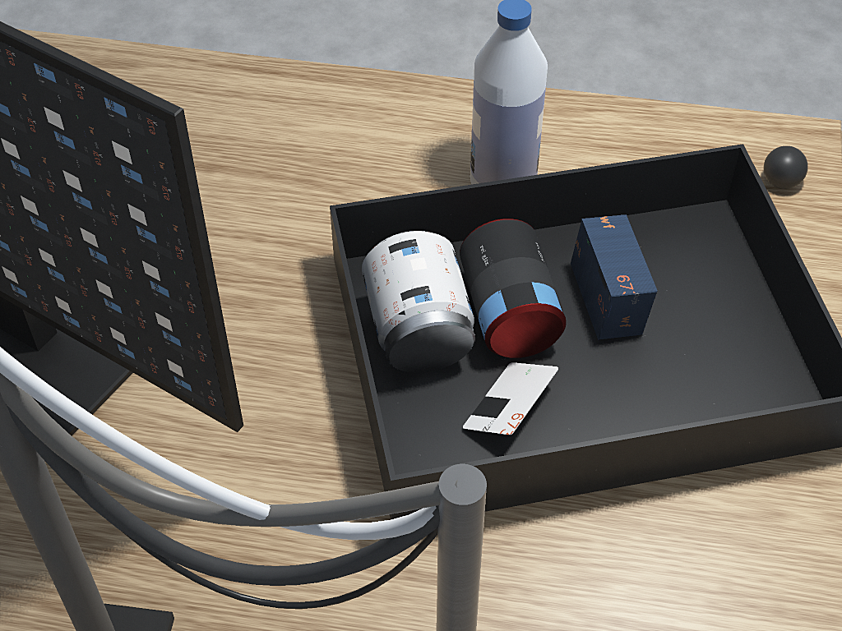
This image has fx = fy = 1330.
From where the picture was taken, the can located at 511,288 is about 1.16 meters away.
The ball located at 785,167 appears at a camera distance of 1.30 meters.
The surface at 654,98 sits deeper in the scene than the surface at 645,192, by 1.17 meters.
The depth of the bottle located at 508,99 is 1.22 meters.
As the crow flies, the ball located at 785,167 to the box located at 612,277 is 0.25 meters.
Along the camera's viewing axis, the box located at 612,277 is 1.17 meters out.
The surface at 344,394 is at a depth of 1.18 meters.
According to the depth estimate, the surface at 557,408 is 1.17 meters from the camera.
